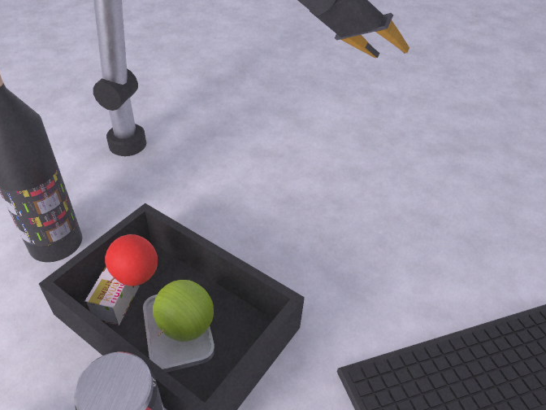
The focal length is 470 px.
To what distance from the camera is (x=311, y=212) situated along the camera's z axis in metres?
0.85

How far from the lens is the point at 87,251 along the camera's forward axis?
2.187 feet

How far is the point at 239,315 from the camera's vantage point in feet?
2.25

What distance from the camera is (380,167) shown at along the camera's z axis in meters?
0.95

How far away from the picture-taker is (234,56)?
1.28m

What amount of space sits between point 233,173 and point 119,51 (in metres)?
0.30

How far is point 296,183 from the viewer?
90.8 centimetres

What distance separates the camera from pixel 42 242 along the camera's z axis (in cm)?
71.1

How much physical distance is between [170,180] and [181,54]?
0.53 metres

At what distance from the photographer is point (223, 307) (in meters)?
0.69

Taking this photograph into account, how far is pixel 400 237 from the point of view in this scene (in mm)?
818

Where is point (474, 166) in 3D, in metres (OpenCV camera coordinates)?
(0.402, -0.077, 0.968)

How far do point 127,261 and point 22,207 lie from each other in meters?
0.19

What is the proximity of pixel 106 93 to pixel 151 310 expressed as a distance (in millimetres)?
418

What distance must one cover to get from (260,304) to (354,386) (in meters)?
0.17

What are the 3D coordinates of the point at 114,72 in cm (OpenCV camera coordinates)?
(-28.4, -23.7, 83.2)

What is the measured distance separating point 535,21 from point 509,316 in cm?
117.9

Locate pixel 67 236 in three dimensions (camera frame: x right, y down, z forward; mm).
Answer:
(-327, 50, 731)
